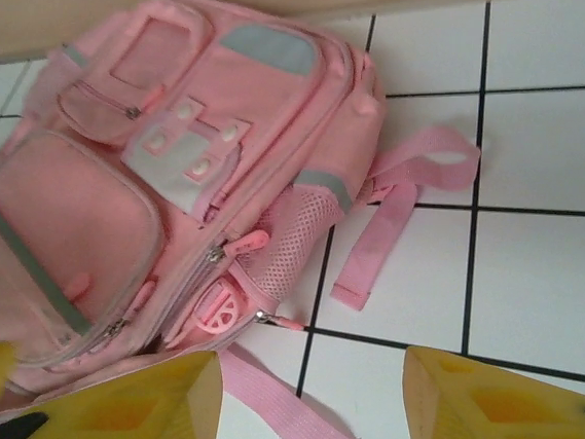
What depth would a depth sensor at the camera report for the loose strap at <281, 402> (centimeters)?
Somewhere near 26.8 cm.

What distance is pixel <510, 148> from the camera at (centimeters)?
Pixel <510, 148> sits about 28.6 cm away.

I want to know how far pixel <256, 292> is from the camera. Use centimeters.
Roughly 25.5 cm.

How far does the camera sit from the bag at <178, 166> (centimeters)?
Looks like 31.0 cm.

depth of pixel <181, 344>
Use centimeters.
Looks like 27.2 cm.

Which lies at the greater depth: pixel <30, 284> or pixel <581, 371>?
pixel <30, 284>

